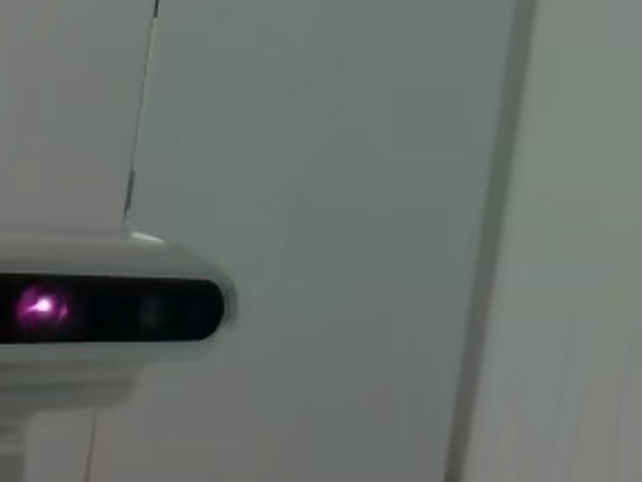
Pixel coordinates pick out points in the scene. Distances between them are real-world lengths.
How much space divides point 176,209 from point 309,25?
0.212 meters

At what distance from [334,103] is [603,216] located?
356 mm

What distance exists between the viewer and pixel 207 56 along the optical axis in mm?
1241

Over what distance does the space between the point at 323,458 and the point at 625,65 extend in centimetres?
51.7

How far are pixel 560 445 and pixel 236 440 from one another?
37.6 cm

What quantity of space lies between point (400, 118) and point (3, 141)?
0.362 meters

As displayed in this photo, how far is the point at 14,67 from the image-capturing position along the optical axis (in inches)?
47.93

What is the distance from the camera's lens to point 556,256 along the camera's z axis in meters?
1.070

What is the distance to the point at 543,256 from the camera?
1.096 m

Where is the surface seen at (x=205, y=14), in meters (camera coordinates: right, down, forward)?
(-0.106, -0.209, 1.237)

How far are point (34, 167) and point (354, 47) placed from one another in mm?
311

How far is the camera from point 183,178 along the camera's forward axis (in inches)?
49.34

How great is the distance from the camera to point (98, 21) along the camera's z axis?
1.222 meters

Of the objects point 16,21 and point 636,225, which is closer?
point 636,225

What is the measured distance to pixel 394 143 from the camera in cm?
127.0

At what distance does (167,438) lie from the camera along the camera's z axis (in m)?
1.282

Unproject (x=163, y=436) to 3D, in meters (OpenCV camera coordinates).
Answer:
(-0.146, 0.181, 1.281)

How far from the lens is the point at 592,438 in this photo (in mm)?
967

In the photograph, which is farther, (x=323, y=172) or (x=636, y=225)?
(x=323, y=172)

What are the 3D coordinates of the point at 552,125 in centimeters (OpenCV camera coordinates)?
(19.2, -9.6, 110.5)
